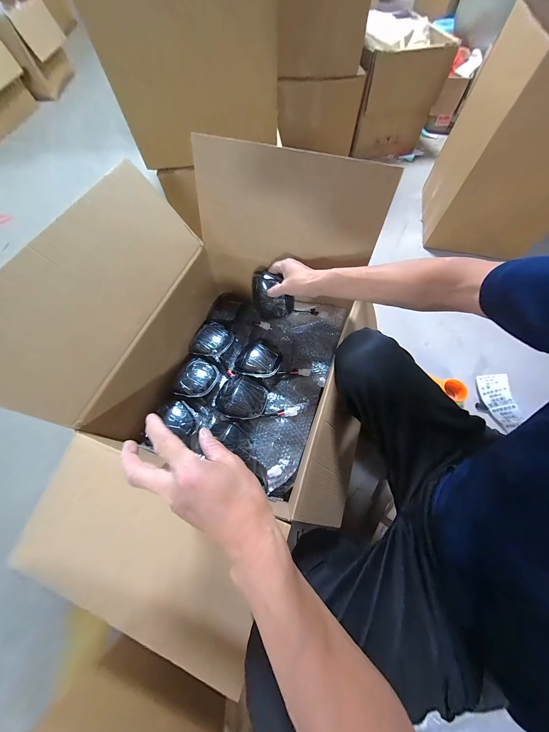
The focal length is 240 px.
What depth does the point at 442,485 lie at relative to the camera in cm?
40.3

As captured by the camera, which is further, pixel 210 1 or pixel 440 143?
pixel 440 143

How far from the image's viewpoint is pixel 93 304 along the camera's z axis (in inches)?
19.96

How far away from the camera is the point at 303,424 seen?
616 millimetres

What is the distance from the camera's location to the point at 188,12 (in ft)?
1.986

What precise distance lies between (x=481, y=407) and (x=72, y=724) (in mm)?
1218

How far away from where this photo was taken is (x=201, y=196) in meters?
0.541

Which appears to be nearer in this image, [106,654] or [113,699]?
[113,699]

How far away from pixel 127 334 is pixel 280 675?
1.995 feet

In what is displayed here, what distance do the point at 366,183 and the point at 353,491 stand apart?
0.796m

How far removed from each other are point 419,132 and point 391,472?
7.438 ft

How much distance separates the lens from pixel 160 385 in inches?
25.06

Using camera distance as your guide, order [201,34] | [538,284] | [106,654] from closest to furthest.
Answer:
[538,284] < [106,654] < [201,34]

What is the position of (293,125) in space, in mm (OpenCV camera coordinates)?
(112, -1409, 1410)

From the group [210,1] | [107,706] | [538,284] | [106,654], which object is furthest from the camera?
[210,1]

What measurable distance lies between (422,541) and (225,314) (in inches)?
26.37

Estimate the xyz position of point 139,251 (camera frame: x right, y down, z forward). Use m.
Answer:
(-0.311, -0.264, 0.553)

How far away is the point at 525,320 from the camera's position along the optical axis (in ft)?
0.922

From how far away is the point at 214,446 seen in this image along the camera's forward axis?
26.9cm

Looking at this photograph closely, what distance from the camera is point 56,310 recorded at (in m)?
0.458

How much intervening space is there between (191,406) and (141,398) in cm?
12.0

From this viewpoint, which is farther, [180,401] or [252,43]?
[252,43]

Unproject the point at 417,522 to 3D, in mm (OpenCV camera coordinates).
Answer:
(243, 268, 410)
